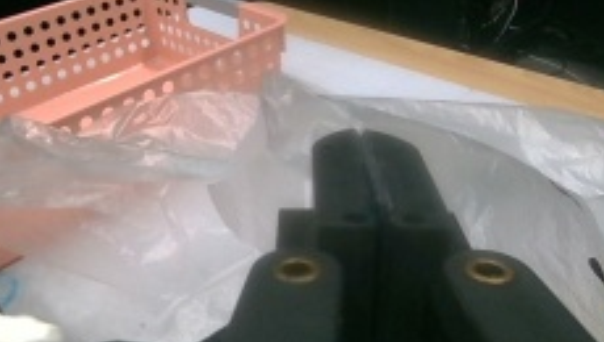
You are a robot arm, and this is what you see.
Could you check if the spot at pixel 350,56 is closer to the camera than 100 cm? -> yes
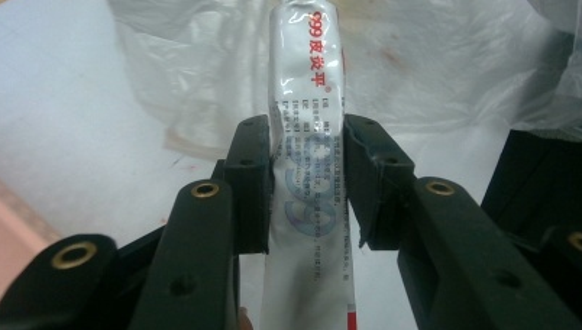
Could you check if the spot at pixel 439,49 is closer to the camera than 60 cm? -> yes
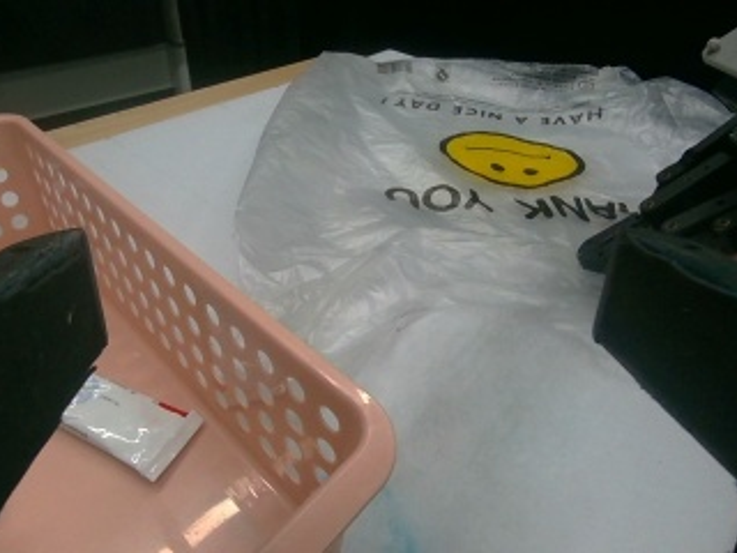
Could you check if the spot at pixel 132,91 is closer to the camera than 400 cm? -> yes
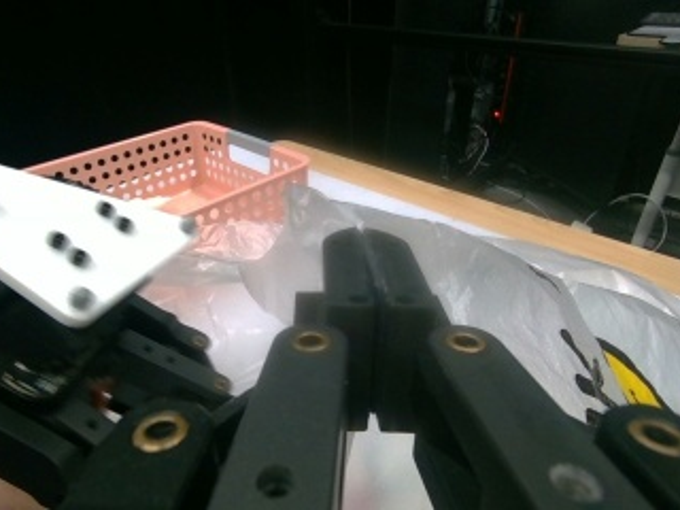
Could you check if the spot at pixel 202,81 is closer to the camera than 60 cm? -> no
